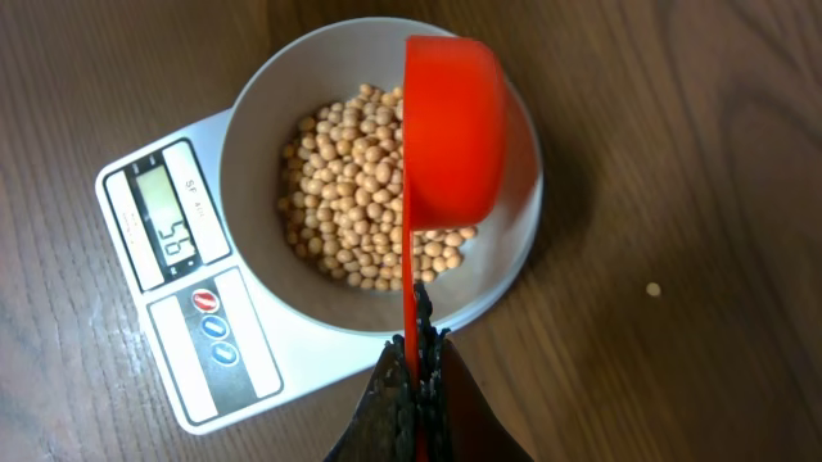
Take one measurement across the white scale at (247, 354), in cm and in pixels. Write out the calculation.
True span ≈ 15.2 cm
Opposite edges: (176, 131), (292, 400)
Span in the image = sqrt((292 - 176)^2 + (400 - 131)^2) = 293 px
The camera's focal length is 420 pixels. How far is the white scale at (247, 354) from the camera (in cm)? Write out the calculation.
Distance from the camera = focal length * true span / span in the image = 420 * 15.2 / 293 = 21.8 cm
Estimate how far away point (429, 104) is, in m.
0.110
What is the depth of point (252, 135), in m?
0.164
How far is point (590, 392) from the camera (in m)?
0.226
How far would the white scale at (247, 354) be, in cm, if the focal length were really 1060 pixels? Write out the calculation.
Distance from the camera = focal length * true span / span in the image = 1060 * 15.2 / 293 = 55.0 cm
